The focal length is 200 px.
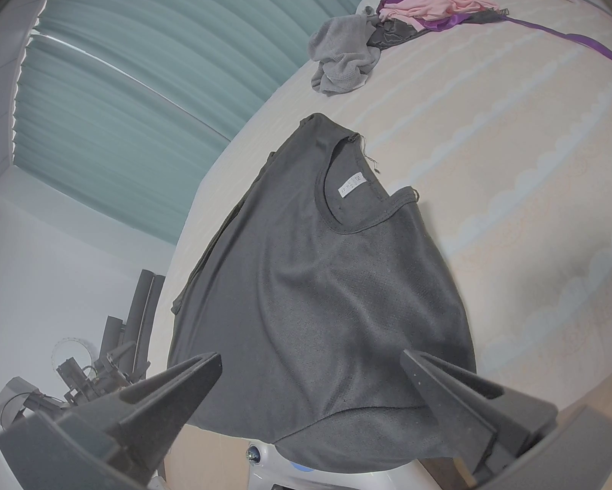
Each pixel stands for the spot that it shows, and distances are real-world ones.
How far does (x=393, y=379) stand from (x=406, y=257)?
0.083m

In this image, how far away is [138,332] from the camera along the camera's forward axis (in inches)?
60.40

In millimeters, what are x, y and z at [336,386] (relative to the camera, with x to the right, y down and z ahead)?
(22, 104, 123)

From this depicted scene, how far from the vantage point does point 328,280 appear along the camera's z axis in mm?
173

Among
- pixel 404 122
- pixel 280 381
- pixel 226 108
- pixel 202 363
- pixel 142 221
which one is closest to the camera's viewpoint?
pixel 202 363

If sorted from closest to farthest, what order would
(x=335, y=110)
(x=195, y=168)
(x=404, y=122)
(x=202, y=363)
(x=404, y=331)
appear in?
(x=202, y=363)
(x=404, y=331)
(x=404, y=122)
(x=335, y=110)
(x=195, y=168)

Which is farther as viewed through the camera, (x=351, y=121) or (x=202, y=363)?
(x=351, y=121)

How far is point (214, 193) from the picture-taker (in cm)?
76.9

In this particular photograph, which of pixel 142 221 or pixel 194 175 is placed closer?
pixel 194 175

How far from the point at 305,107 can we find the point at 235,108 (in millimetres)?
1227

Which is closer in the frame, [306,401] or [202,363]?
[202,363]

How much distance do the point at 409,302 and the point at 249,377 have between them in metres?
0.185

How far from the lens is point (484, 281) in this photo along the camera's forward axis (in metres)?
0.095

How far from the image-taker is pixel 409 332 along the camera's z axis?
10.9 cm

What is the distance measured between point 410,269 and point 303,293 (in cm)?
10.1

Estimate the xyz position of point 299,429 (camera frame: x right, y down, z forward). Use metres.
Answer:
(-0.005, 0.152, 0.124)

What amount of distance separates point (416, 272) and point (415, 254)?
0.014 meters

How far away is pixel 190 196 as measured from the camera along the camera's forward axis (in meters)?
1.895

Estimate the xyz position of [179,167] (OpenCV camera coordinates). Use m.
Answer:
(-1.183, -0.747, 1.611)

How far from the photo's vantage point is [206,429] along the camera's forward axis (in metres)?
0.205

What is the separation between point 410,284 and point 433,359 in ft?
0.198

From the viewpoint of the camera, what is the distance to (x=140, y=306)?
1.682 meters

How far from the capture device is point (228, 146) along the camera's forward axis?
1.234 metres
